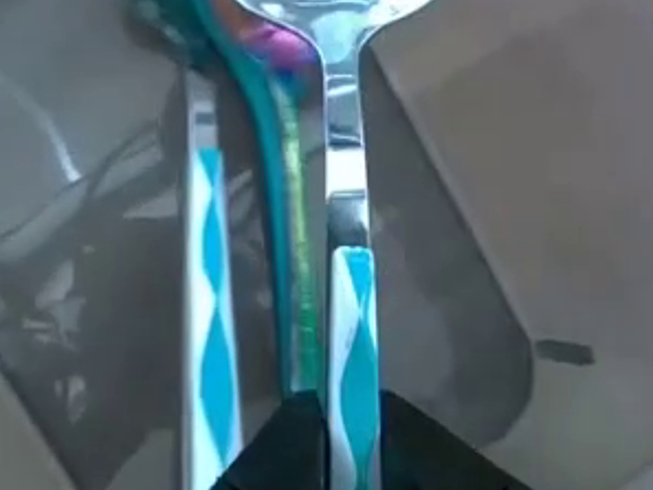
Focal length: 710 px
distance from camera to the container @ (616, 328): 20.3 centimetres.
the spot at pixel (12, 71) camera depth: 16.4 centimetres.
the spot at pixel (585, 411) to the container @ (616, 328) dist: 2.5 centimetres.
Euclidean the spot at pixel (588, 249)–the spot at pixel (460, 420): 5.9 centimetres.
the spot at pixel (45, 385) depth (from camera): 16.2 centimetres.
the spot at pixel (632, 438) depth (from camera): 20.3 centimetres.
